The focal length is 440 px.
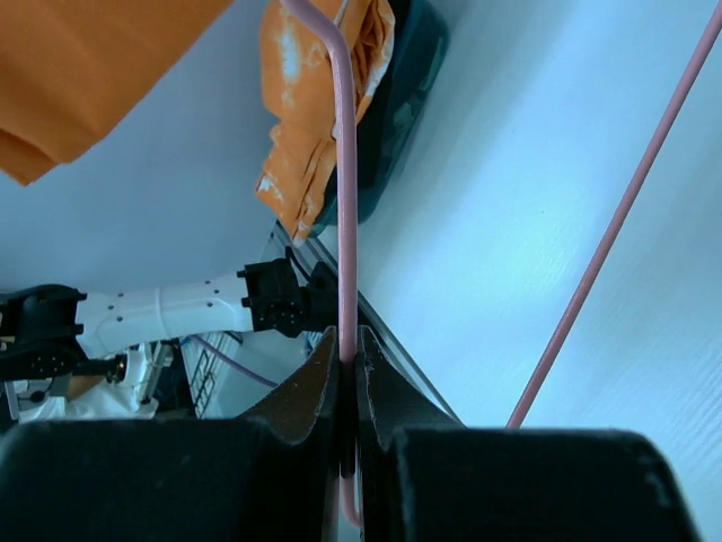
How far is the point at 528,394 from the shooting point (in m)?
0.387

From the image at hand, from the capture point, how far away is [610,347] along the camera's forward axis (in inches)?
13.54

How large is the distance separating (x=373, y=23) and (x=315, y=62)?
10.5cm

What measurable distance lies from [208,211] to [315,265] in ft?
0.804

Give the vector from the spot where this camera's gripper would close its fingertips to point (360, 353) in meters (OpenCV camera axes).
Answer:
(0.004, 0.000, -0.035)

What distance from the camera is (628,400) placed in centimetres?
32.8

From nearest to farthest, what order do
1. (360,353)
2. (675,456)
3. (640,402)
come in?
(360,353)
(675,456)
(640,402)

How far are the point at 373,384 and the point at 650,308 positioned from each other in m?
0.314

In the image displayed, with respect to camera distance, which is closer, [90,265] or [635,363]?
[635,363]

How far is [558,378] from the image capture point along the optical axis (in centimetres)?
37.4

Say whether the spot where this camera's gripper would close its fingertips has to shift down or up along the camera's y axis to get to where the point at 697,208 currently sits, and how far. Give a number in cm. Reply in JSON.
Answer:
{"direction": "up", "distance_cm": 6.8}

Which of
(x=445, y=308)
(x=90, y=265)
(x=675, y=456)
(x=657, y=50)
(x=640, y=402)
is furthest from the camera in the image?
(x=90, y=265)

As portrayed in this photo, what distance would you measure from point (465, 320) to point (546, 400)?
0.382ft

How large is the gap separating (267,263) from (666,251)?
43.7cm

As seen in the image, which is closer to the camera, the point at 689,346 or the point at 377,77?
the point at 689,346

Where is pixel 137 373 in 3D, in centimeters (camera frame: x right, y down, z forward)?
(-70.7, 31.0, 138.6)

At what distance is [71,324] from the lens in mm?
489

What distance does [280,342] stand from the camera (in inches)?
31.43

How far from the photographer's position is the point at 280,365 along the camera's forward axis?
785 millimetres

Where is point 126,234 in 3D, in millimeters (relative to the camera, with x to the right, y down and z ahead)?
(-406, -70, 763)

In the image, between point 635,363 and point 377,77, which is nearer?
point 635,363

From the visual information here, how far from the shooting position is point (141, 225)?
2.507ft

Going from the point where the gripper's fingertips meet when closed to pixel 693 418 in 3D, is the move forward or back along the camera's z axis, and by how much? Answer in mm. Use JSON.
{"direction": "forward", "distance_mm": 146}

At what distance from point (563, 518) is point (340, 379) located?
7.3cm

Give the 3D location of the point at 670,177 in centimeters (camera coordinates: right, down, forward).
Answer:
(23.3, -7.3, 32.8)

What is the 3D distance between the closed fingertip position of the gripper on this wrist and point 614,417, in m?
0.285

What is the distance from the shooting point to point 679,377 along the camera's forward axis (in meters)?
0.304
